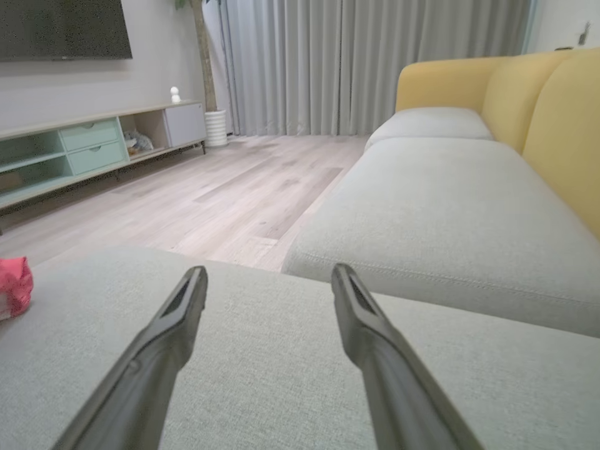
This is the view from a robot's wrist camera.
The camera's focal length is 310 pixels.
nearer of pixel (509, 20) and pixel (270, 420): Pixel (270, 420)
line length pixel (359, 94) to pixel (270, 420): 364 centimeters
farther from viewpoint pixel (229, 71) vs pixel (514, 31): Pixel (229, 71)
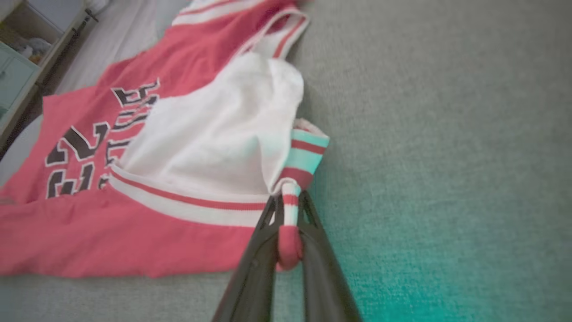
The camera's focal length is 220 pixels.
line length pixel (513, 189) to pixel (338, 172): 7 centimeters
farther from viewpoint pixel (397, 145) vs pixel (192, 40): Pixel (192, 40)
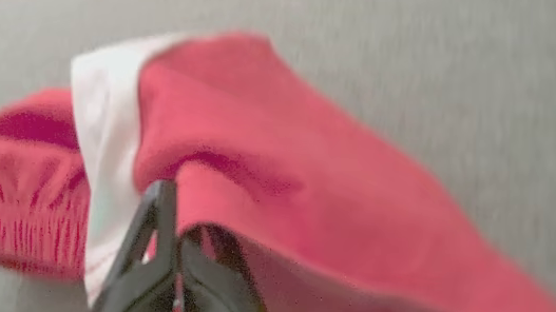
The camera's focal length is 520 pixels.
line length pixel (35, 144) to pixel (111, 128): 6 centimeters
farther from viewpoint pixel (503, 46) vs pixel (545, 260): Pixel (503, 46)
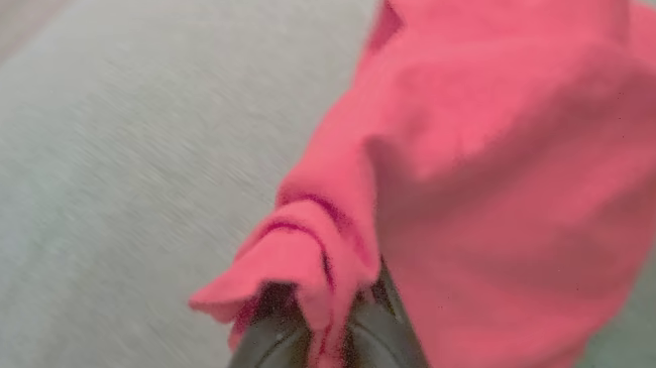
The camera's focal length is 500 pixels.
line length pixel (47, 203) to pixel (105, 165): 4 centimeters
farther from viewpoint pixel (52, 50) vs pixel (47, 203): Pixel (52, 50)
